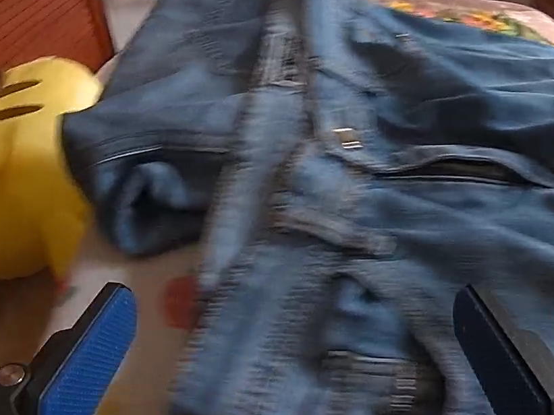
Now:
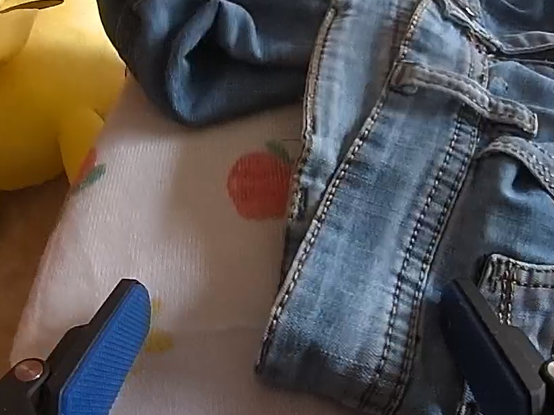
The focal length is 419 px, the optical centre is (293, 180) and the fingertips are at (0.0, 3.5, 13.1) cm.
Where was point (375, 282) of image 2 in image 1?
[236, 370]
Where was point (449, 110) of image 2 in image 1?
[309, 243]
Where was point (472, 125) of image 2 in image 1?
[332, 251]
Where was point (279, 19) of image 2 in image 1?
[196, 170]
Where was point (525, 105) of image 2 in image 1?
[381, 229]
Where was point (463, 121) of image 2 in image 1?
[324, 249]
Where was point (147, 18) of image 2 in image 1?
[94, 180]
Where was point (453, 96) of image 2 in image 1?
[310, 233]
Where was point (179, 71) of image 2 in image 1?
[123, 216]
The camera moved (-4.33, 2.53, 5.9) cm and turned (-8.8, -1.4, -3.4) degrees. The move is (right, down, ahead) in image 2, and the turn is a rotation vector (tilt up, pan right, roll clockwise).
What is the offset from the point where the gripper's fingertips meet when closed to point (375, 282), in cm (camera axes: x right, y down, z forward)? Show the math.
Same point in image 1: (236, 370)
Lens distortion: noticeable, but triangulation still works here
Without the rotation = (236, 370) rotated by (8.8, 1.4, 3.4) degrees = (241, 293)
Shift in x = 241 − 375 = -134 px
Pixels from centre = 241 − 293 = -52 px
Depth = (focal length × move right − pixels from centre × move ahead) ÷ shift = (419 × (-4.33) − (-52) × 5.9) ÷ (-134) = (-1814.27 − (-306.8)) ÷ (-134) = -1507.47 ÷ (-134) = 11.2 cm
Right of the camera = (x − centre x) × depth ÷ focal length = (375 − 293) × 11.2 ÷ 419 = 2.2 cm
Down from the camera = (y − centre y) × depth ÷ focal length = (282 − 180) × 11.2 ÷ 419 = 2.7 cm
From the fingertips = (right, down, depth) − fingertips = (2.2, 2.7, 11.2) − (0.0, 3.5, 13.1) = (2.2, -0.8, -1.9) cm
Is that point where the fingertips would close? maybe
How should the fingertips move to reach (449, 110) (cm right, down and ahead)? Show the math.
Same point in image 1: (309, 243)
Lens distortion: small
Without the rotation = (309, 243) rotated by (8.8, 1.4, 3.4) degrees = (317, 179)
Shift in x = 317 − 449 = -132 px
Pixels from centre = 317 − 293 = 24 px
Depth = (focal length × move right − pixels from centre × move ahead) ÷ shift = (419 × (-4.33) − 24 × 5.9) ÷ (-132) = (-1814.27 − 141.6) ÷ (-132) = -1955.87 ÷ (-132) = 14.8 cm
Right of the camera ≈ 5.9 cm
Down from the camera ≈ -2.6 cm
From the fingertips = (right, down, depth) − fingertips = (5.9, -2.6, 14.8) − (0.0, 3.5, 13.1) = (5.9, -6.1, 1.7) cm
Is that point where the fingertips would close? no
